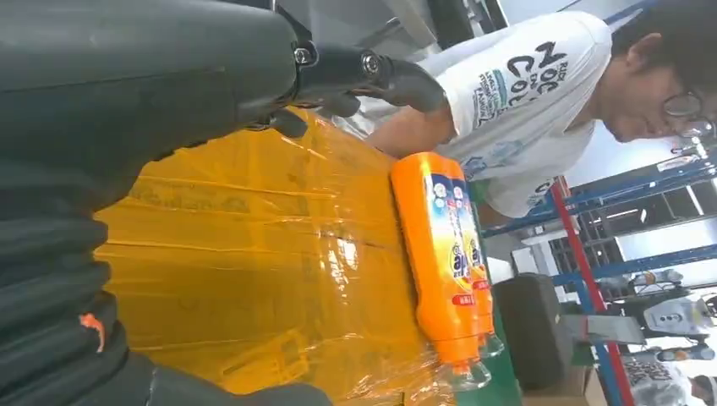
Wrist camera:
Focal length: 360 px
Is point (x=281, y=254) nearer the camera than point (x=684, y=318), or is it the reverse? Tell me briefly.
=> Should be point (x=281, y=254).
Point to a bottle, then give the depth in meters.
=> (x=440, y=245), 0.45 m
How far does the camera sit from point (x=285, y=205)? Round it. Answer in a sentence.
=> It's about 0.32 m away.
